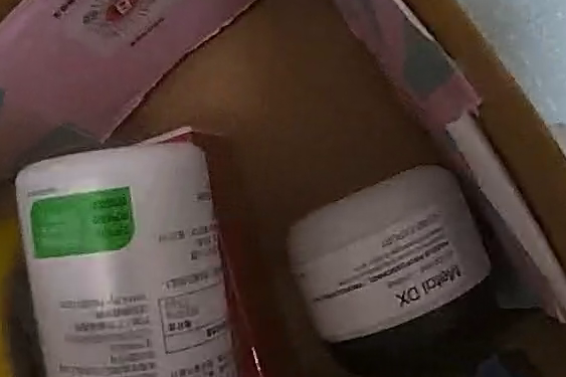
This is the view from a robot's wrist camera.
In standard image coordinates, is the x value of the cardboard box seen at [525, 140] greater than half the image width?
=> yes
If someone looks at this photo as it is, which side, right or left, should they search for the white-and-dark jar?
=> right
